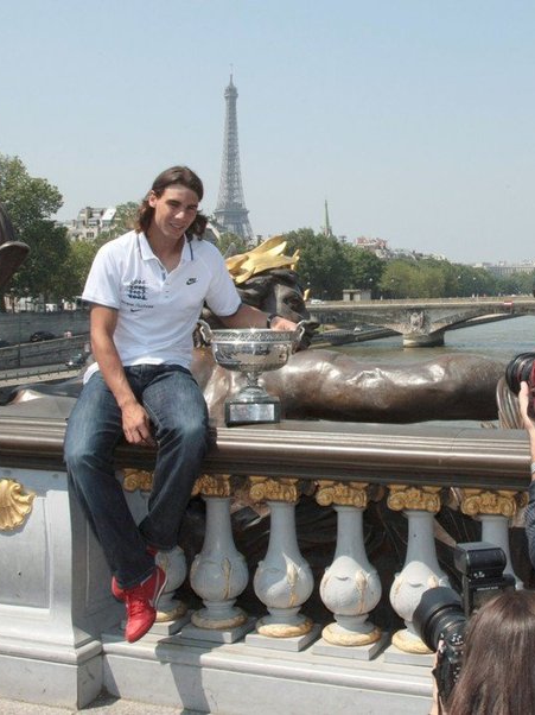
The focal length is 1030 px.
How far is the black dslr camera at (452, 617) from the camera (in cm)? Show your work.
Edge pixels: (503, 551), (432, 675)
Actual size ≈ 28.5 cm
Apparent size = √((503 - 432)² + (675 - 551)²) = 143 px
Depth = focal length · actual size / apparent size = 1030 · 28.5 / 143 = 205.3 cm
